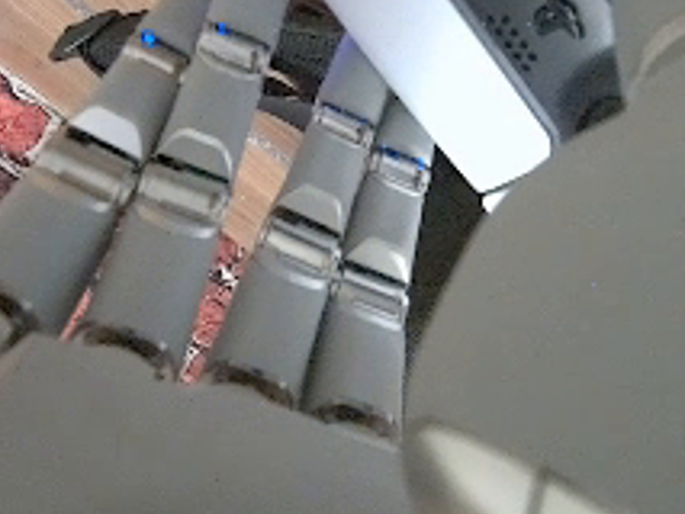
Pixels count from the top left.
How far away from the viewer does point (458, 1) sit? 4.6 in
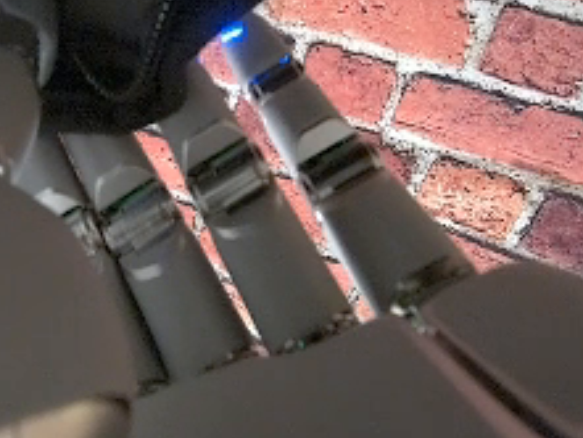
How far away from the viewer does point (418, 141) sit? 23.5 in
